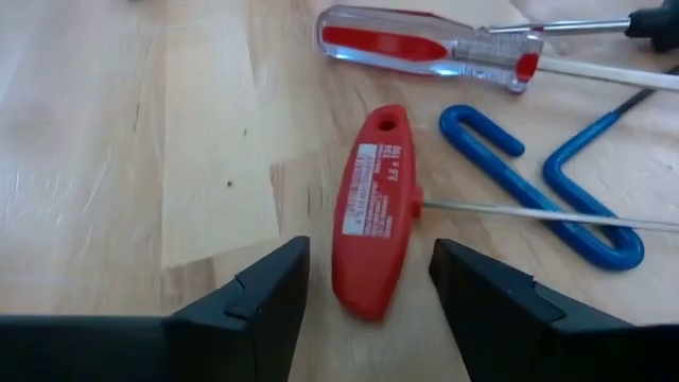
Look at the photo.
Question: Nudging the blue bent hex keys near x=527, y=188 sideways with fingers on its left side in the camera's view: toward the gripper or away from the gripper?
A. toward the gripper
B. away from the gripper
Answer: B. away from the gripper

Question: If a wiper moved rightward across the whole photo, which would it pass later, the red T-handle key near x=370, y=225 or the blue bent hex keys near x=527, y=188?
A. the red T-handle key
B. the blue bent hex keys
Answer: B. the blue bent hex keys

